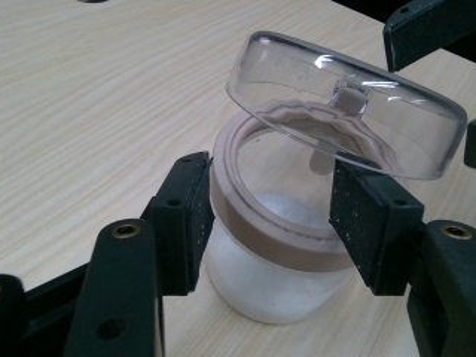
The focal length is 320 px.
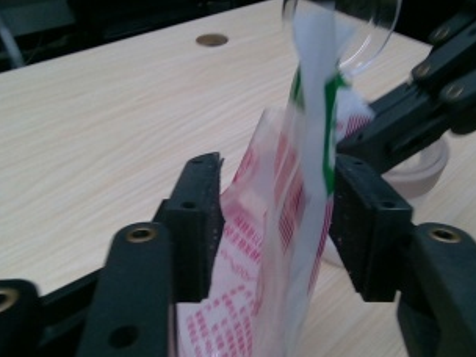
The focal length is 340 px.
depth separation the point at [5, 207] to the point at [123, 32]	0.82 m
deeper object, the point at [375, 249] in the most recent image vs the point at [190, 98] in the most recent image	the point at [190, 98] in the most recent image
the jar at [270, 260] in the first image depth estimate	0.11 m
